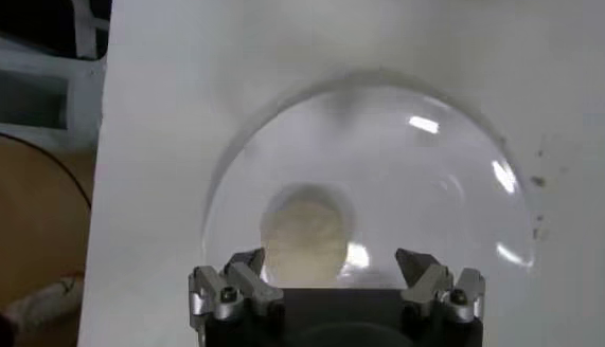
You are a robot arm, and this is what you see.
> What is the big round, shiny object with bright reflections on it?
It looks like a plate or shallow dish.
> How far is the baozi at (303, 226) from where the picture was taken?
13.0 inches
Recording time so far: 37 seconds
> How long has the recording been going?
37 seconds
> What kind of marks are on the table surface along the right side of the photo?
Small dark specks
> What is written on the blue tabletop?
The tabletop is white, with no visible writing.
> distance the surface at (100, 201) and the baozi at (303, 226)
7.6 inches
